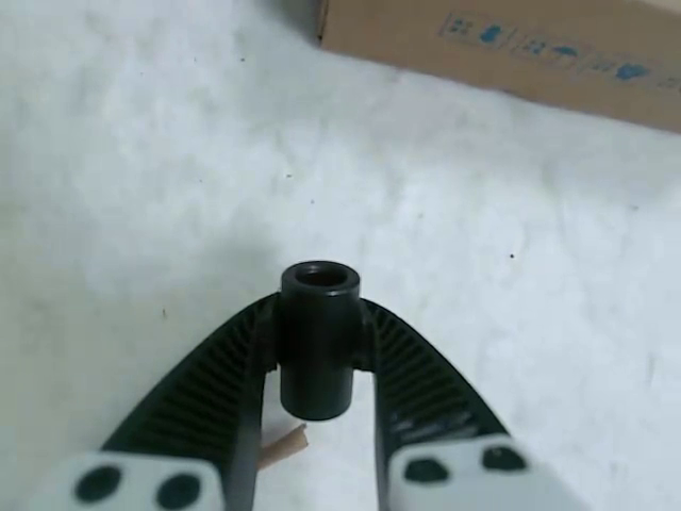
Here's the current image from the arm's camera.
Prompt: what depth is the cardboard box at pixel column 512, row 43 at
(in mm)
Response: 135 millimetres

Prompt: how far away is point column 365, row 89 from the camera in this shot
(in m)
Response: 0.155 metres

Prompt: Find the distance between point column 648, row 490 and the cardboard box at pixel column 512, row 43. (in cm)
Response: 14.0 centimetres

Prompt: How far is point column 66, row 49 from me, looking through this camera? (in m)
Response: 0.141 metres

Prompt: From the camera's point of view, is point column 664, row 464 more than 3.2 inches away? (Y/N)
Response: Y

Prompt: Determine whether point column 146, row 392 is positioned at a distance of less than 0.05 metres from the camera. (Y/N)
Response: N

